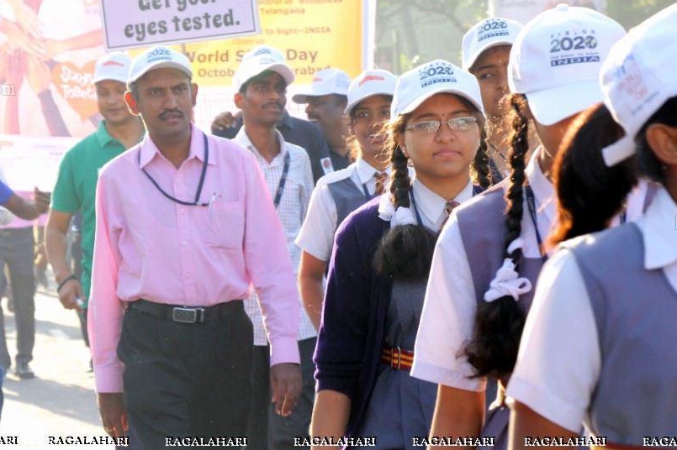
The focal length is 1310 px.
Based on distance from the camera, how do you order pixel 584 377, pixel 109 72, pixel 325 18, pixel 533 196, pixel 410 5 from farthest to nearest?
pixel 410 5 > pixel 325 18 > pixel 109 72 > pixel 533 196 > pixel 584 377

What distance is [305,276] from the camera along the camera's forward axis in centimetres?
522

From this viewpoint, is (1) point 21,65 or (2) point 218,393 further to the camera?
(1) point 21,65

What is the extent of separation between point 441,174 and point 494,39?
4.14 ft

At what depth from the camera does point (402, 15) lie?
4749 centimetres

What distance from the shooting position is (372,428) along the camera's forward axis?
11.9 feet

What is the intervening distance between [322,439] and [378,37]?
145 feet

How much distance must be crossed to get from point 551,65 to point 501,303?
520mm

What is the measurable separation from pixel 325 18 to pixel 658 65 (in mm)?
8814

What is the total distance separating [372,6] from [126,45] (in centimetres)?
226

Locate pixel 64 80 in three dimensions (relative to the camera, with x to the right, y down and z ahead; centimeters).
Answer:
(-241, -128, 1157)

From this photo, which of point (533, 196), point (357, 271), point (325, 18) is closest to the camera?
point (533, 196)

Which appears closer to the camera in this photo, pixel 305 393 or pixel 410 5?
pixel 305 393

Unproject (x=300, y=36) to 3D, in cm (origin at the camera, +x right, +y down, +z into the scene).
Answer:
(-31, -155, 1070)

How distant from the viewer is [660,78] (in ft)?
6.52

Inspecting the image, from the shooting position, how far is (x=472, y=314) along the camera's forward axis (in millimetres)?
2705

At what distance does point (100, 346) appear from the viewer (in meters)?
5.12

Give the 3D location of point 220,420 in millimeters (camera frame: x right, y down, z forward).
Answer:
(-461, 767, 5163)

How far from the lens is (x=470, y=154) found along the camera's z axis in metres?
3.84

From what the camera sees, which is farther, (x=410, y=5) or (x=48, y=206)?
(x=410, y=5)

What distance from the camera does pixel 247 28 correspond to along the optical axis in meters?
9.38

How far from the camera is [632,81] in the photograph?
203cm

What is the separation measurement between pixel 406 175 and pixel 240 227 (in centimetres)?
146
